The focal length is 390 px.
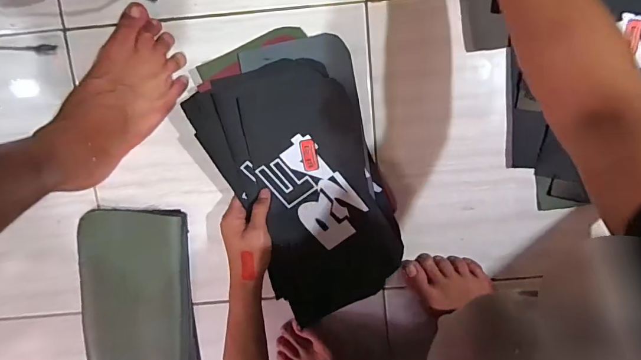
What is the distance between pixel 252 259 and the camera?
484 millimetres

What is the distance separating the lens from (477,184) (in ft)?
1.79

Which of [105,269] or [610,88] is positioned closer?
[610,88]

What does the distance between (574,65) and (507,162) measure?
0.24 m

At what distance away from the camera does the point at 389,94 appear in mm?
521

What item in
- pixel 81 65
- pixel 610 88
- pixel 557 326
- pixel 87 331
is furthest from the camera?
pixel 87 331

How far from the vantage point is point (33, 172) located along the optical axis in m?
0.36

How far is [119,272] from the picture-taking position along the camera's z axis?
1.913 feet

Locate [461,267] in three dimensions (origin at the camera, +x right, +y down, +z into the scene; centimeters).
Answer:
(19.8, 12.3, 54.0)

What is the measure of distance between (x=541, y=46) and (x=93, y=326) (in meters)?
0.68

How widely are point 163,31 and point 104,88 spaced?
11.0 cm

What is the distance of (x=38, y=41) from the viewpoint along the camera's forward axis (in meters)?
0.51

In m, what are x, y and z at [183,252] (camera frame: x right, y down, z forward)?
(-0.200, 0.106, 0.562)

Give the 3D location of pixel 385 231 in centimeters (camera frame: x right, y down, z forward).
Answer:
(9.1, 7.2, 53.8)

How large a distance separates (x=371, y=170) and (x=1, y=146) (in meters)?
0.39

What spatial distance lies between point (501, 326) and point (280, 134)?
0.38 m

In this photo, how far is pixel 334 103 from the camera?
51.1 cm

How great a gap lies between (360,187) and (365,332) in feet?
0.72

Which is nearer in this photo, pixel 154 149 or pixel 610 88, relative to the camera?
pixel 610 88

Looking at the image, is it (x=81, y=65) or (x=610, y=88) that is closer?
(x=610, y=88)

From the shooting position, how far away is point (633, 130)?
27.3cm

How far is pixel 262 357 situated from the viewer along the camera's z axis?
1.580 feet

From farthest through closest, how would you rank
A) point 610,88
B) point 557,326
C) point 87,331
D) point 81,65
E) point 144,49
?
point 87,331, point 81,65, point 144,49, point 610,88, point 557,326
